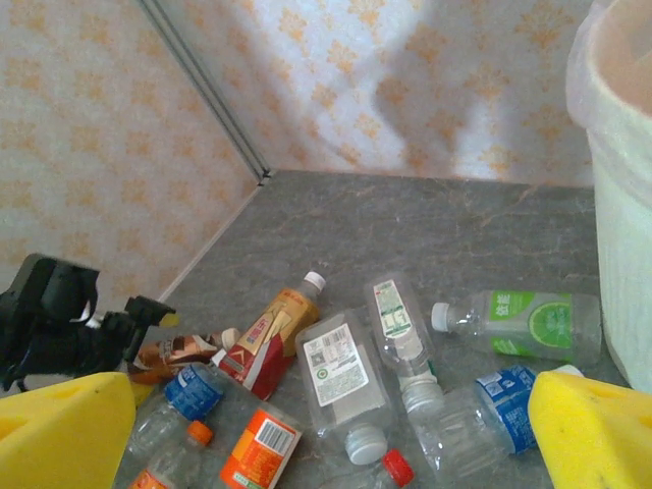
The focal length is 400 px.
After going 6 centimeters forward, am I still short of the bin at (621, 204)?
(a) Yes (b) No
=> a
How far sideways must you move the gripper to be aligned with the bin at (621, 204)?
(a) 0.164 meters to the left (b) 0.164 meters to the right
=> b
